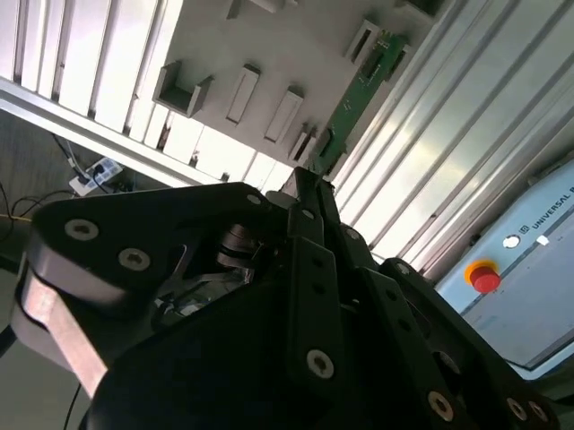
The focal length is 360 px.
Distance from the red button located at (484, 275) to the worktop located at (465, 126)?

16.2 cm

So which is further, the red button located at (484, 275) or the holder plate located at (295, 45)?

The red button

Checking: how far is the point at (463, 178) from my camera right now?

39.3 cm

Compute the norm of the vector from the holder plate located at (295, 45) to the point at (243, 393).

32.6 cm

